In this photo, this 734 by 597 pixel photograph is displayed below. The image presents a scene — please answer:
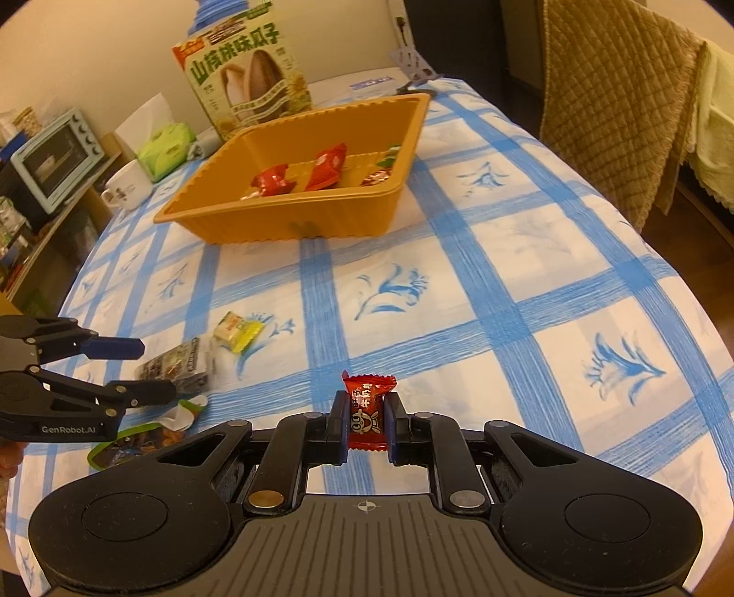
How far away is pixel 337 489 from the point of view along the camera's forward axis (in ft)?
0.57

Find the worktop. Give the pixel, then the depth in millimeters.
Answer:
(527, 284), 221 millimeters

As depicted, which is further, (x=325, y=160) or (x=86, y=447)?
(x=325, y=160)

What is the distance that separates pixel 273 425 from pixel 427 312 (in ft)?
0.41

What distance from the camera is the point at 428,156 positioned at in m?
0.35

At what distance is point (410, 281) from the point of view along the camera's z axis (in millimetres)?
250

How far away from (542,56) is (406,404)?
2823 mm

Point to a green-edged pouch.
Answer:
(137,441)

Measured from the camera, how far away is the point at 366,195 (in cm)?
22.2

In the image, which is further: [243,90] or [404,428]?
[243,90]

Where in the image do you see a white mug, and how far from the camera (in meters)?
[126, 185], 0.514 meters

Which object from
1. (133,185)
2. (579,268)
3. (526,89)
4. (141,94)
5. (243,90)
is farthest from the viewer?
(526,89)

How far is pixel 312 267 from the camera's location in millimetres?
287

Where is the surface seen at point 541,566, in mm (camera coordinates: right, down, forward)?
(26, 38, 37)

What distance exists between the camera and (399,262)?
26.3cm

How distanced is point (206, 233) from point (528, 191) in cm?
32.7

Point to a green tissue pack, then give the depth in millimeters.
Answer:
(166,146), 587 millimeters

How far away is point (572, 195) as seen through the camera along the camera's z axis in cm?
26.3

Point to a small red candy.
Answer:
[367, 410]

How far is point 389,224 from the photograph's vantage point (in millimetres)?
283

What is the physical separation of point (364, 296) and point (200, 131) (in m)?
1.31

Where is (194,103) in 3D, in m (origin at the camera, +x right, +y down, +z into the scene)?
(-0.670, -0.829, 1.016)
